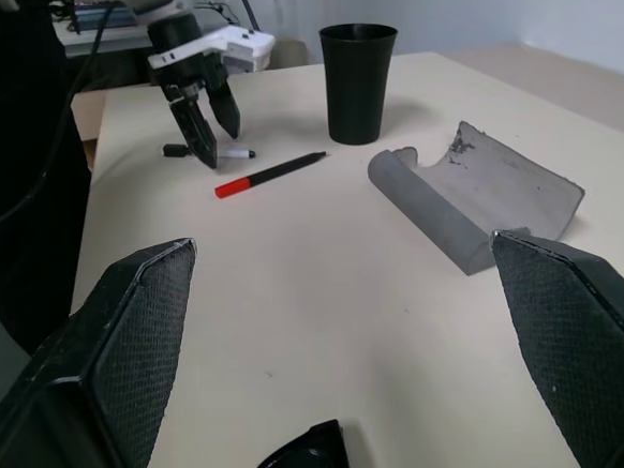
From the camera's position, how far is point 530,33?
30.13 inches

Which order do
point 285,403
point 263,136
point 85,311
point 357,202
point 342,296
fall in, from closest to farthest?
1. point 85,311
2. point 285,403
3. point 342,296
4. point 357,202
5. point 263,136

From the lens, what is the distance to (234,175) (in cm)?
43.6

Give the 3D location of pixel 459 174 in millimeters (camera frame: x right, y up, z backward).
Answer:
(143, 58, -411)

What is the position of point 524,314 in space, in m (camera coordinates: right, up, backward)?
(0.044, -0.017, -0.087)

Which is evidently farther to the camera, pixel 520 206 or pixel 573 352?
pixel 520 206

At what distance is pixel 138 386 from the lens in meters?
0.068

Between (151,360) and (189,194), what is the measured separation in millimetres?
356

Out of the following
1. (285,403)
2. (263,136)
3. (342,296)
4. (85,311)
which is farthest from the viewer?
(263,136)

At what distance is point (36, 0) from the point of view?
1.043 ft

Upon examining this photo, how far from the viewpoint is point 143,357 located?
6.9cm

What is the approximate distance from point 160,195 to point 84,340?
374mm

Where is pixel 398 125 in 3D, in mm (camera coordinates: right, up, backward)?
(107, 134, -522)

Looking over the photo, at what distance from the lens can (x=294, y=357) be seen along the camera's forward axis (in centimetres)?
25.3

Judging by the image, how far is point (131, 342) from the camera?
6.6 centimetres

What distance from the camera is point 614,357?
0.207 feet

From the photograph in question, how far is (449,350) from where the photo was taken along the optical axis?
253 mm

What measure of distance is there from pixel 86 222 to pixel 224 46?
0.205m

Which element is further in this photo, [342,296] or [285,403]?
[342,296]

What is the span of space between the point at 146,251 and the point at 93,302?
2.1cm

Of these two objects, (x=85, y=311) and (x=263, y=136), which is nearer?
(x=85, y=311)

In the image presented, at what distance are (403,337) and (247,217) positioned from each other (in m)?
0.178

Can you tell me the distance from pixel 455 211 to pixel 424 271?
0.054 m
